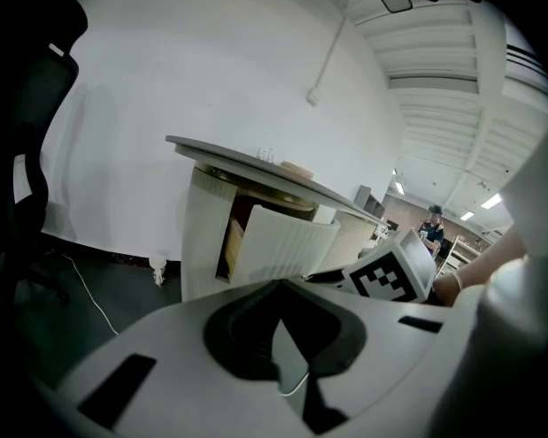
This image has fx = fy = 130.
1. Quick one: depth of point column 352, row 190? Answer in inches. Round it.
47
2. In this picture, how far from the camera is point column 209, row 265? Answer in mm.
299
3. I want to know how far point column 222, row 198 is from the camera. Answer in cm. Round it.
25
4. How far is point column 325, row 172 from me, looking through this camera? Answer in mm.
929
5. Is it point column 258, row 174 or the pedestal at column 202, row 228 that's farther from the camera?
pedestal at column 202, row 228
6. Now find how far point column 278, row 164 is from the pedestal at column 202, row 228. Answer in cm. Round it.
60
